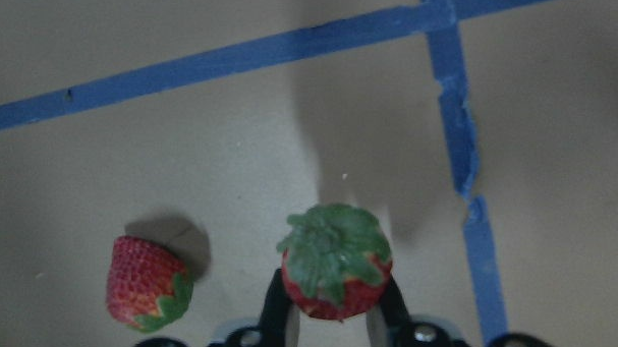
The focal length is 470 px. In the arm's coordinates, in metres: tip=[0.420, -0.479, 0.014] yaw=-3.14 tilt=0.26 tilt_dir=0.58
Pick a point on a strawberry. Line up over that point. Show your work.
Strawberry: at (335, 264)
Spot straight below the gripper: (337, 267)
Error right in the image ≈ 0.005 m
Error up in the image ≈ 0.025 m
Image right, in the arm's axes = (cos(yaw), sin(yaw)) = (cos(-3.14), sin(-3.14)) = (-1.000, -0.002)
Image up, in the arm's axes = (-sin(yaw), cos(yaw)) = (0.002, -1.000)
Move = error right × image right + error up × image up = 0.005 × (-1.000, -0.002) + 0.025 × (0.002, -1.000) = (-0.005, -0.025) m
Goal = tip + move = (0.420, -0.479) + (-0.005, -0.025) = (0.415, -0.504) m
Distance to move = √((-0.005)² + (-0.025)²) = 0.025 m
Lined up before moving (within 0.02 m)? 0.025 ≥ 0.02, so no
